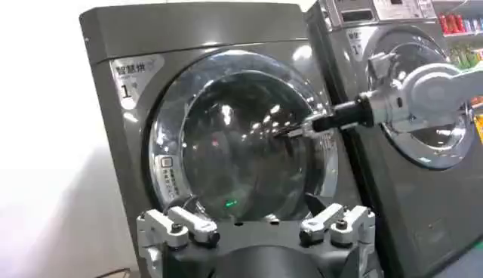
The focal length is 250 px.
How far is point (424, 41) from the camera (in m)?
1.034
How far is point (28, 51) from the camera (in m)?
1.193
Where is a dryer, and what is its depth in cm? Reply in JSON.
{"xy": [207, 73], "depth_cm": 63.4}
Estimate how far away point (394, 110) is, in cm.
43.8
